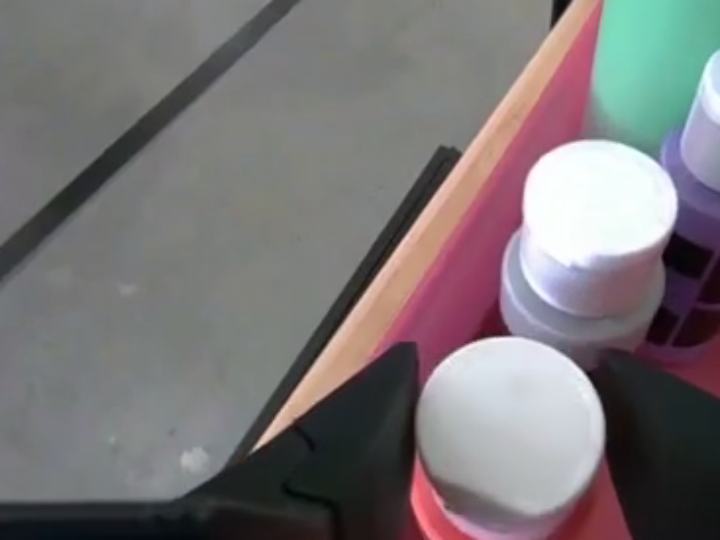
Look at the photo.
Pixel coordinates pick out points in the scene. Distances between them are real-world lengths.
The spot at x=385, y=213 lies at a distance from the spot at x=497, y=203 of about 110 cm.
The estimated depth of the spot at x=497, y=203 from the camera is 22 cm.
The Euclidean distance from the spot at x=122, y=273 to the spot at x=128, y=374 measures 23 cm.
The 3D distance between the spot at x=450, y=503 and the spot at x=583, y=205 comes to 5 cm.
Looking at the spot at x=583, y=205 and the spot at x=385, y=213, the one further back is the spot at x=385, y=213.
